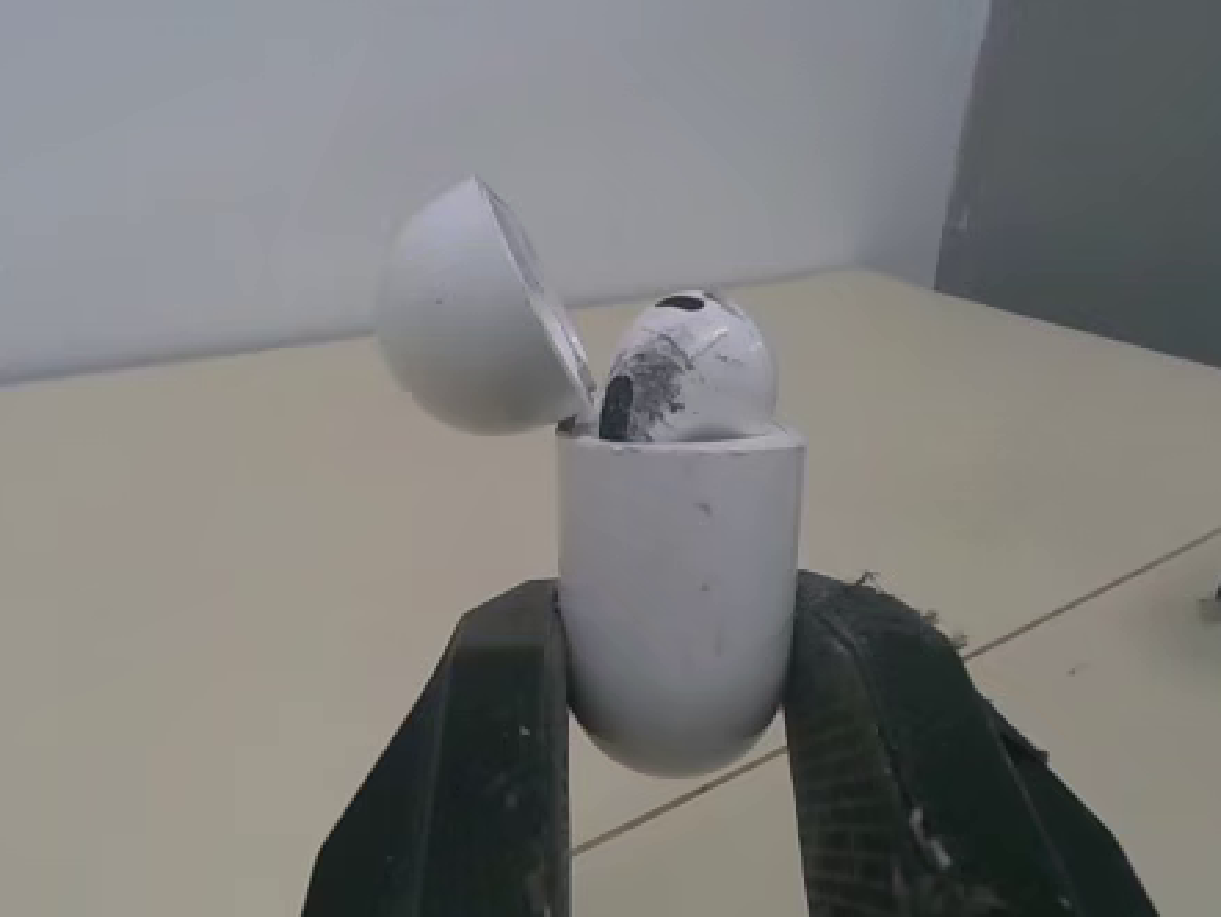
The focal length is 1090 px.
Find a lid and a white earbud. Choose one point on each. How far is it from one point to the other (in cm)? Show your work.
Lid: at (482, 343), depth: about 8.4 cm
White earbud: at (694, 374), depth: about 8.3 cm
Offset across the image: about 1.6 cm
Depth offset = 8.4 - 8.3 = 0.1 cm
Straight-line distance = sqrt(offset across the image^2 + depth offset^2) = sqrt(1.6^2 + 0.1^2) = 1.6 cm
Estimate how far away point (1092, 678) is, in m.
0.326
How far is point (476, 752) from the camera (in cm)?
6.8
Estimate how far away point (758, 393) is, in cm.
8.5
